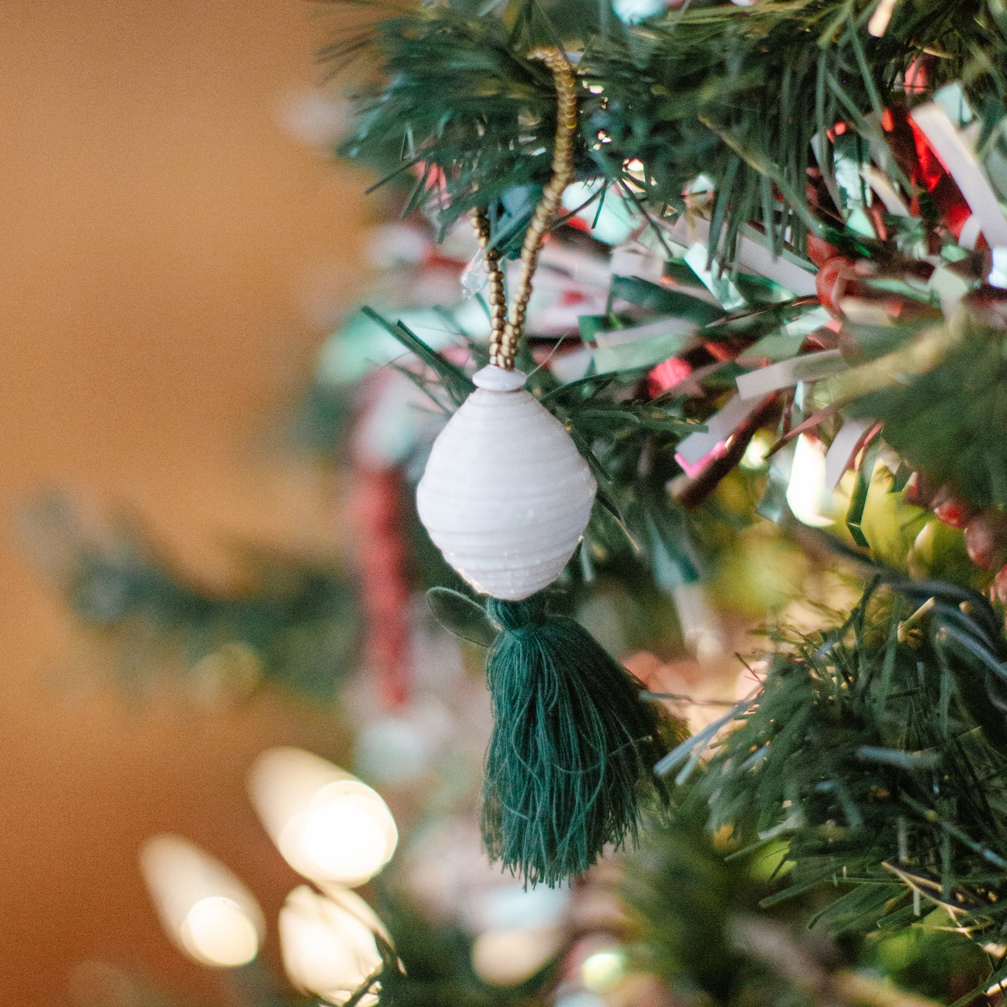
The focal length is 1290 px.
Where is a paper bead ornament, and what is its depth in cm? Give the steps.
Position in the image: (513, 555)
Edges: (531, 53), (567, 875)
Span in pixels = √((567 - 531)² + (875 - 53)²) = 823 px
Physical span ≈ 13.7 cm
Depth = focal length · physical span / span in pixels = 1290 · 13.7 / 823 = 21.5 cm
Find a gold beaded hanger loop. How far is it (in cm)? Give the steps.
Position in the image: (541, 218)
Edges: (496, 362), (565, 55)
Span in pixels = √((565 - 496)² + (362 - 55)²) = 315 px
Physical span ≈ 4.9 cm
Depth = focal length · physical span / span in pixels = 1290 · 4.9 / 315 = 20.1 cm
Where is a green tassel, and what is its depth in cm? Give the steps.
Position in the image: (563, 748)
Edges: (539, 594), (573, 874)
Span in pixels = √((573 - 539)² + (874 - 594)²) = 282 px
Physical span ≈ 4.8 cm
Depth = focal length · physical span / span in pixels = 1290 · 4.8 / 282 = 22.0 cm
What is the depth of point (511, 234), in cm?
20.2
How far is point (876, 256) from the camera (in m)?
0.203
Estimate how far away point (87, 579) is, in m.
0.314
